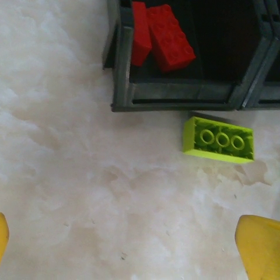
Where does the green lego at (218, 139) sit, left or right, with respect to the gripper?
Right.
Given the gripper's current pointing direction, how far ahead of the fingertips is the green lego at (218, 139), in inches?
5.1 inches.
